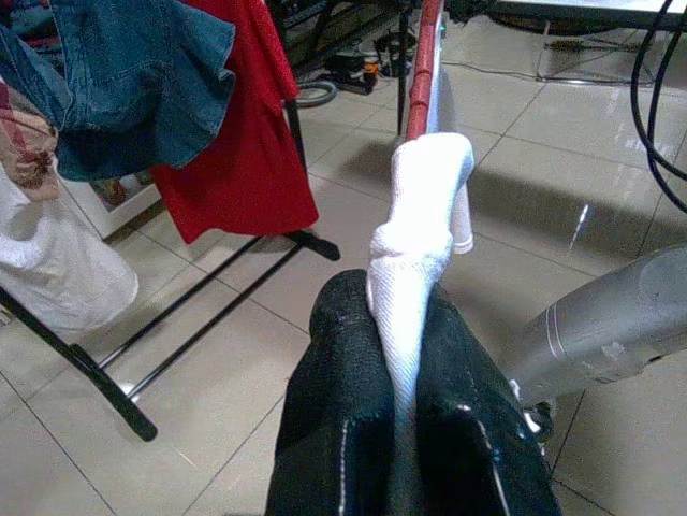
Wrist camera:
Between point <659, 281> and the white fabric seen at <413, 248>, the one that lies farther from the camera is point <659, 281>.
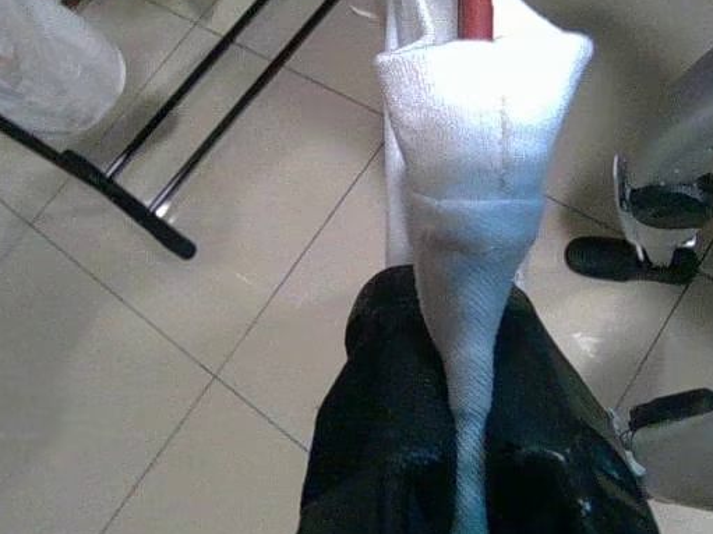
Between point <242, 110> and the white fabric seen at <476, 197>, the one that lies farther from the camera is point <242, 110>.
